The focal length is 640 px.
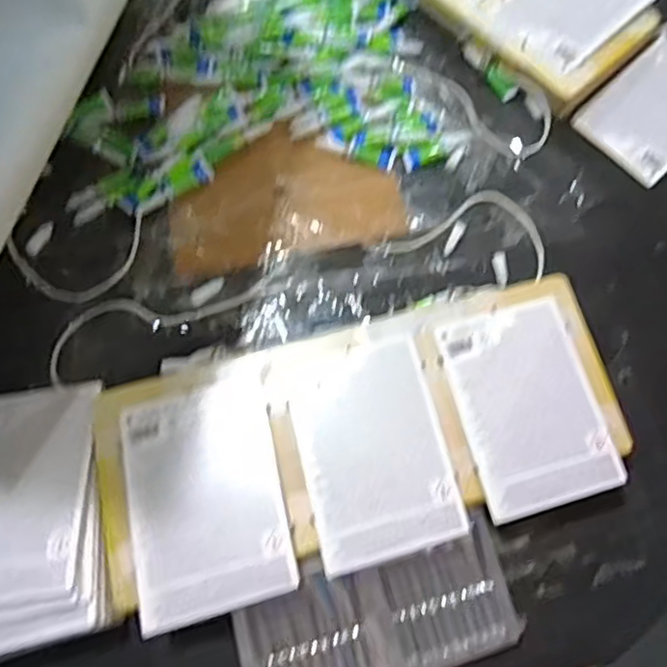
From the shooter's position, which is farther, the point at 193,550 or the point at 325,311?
the point at 325,311

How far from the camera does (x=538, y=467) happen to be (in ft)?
1.701

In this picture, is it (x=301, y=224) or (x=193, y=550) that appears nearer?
(x=193, y=550)

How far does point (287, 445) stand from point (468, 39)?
0.478 meters

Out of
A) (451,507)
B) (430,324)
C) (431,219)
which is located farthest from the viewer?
(431,219)

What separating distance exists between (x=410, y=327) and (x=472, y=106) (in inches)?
10.98

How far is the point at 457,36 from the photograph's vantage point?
0.681 metres

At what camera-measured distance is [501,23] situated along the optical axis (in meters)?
0.657

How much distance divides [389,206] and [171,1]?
14.09 inches

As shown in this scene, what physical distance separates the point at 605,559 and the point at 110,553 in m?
0.398

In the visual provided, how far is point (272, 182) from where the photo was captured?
650 mm

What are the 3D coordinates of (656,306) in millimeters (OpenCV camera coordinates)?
(316, -27, 584)

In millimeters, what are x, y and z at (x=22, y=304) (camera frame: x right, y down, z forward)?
(-276, -31, 624)

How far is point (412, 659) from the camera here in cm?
50.7

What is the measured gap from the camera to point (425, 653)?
511 millimetres

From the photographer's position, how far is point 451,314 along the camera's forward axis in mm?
567

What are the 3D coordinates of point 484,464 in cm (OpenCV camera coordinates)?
(12.7, 10.5, 52.4)

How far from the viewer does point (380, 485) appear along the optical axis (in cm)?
52.2

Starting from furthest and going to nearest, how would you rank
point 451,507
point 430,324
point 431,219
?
point 431,219, point 430,324, point 451,507

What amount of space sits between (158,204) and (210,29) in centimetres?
21.1

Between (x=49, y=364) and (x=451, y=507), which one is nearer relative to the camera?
(x=451, y=507)

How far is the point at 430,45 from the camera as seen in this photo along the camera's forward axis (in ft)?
2.280

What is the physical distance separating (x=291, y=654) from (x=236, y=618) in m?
0.050
